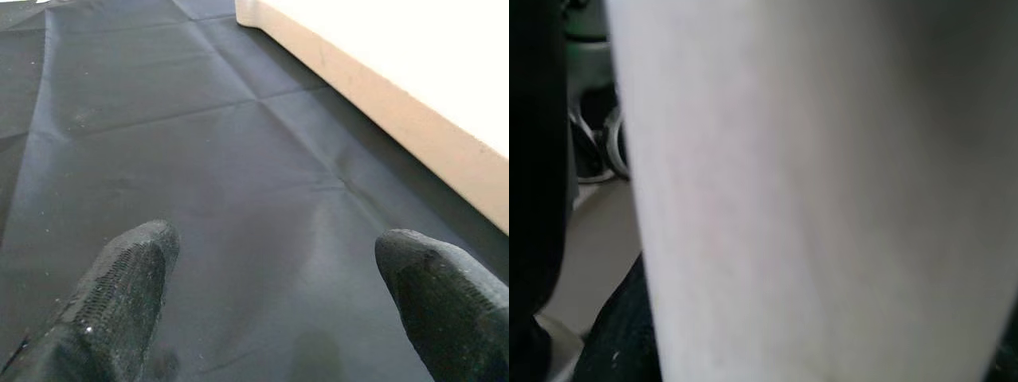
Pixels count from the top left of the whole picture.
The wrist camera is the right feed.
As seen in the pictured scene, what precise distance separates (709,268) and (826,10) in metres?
0.04

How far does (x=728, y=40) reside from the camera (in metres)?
0.05

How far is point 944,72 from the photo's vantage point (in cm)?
4.7

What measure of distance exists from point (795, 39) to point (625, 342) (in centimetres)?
5.1

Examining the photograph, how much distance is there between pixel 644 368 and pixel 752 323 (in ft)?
0.06

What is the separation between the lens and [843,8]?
0.148ft

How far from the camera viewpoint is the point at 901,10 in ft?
0.15

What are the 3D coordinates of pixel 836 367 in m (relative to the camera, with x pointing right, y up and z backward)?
(0.011, -0.026, -0.062)

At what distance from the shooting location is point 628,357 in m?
0.06

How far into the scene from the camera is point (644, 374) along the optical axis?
6.3cm

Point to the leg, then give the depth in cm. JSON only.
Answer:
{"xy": [819, 179], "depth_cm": 5.2}

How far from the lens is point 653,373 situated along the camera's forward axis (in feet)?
0.21

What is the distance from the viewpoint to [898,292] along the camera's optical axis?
0.06 m

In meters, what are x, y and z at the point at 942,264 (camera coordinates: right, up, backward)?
(0.024, -0.010, -0.058)
